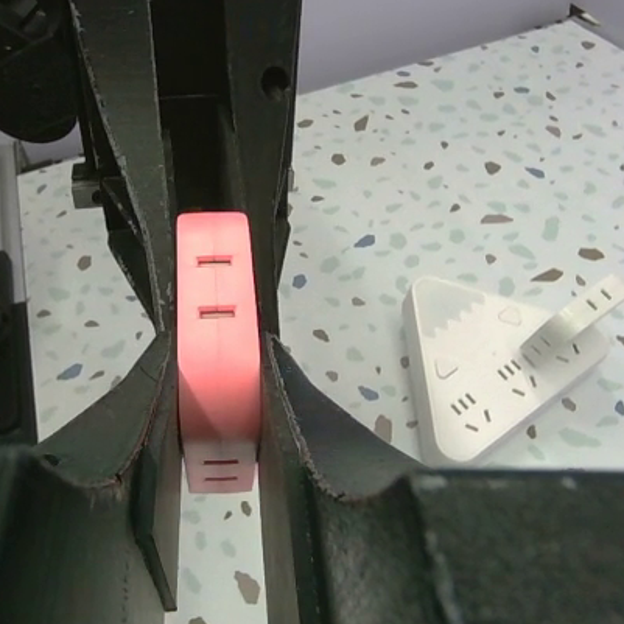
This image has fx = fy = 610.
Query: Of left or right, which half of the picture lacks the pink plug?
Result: Right.
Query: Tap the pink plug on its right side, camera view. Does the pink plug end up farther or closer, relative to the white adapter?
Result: Farther.
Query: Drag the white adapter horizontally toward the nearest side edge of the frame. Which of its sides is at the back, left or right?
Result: Left.
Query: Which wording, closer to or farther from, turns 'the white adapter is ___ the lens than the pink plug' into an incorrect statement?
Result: Closer to.
